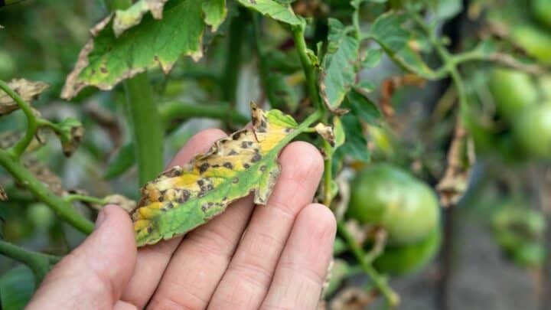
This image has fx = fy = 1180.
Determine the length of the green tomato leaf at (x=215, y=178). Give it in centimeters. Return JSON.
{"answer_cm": 8.3}
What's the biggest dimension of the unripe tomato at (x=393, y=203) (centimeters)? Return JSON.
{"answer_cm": 6.2}
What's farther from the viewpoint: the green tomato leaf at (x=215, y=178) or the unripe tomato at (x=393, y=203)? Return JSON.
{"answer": "unripe tomato"}
